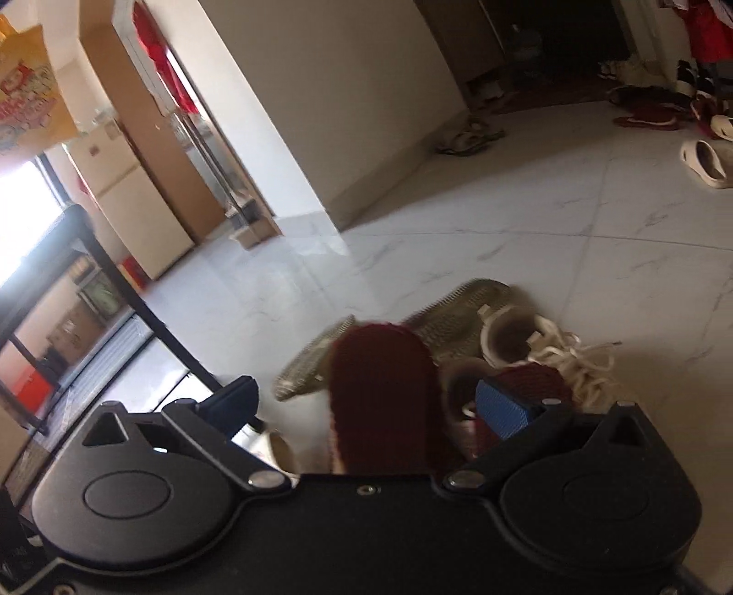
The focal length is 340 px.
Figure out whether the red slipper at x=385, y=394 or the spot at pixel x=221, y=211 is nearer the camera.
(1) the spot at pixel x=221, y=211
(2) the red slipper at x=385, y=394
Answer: (2)
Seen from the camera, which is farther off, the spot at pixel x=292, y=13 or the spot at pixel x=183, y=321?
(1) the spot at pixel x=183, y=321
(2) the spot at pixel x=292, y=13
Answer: (1)
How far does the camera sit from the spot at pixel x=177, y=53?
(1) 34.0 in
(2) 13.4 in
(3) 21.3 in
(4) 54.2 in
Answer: (1)
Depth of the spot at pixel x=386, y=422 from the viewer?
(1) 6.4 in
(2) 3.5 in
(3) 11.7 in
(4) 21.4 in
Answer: (3)
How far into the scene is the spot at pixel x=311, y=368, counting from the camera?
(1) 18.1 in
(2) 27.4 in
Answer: (1)
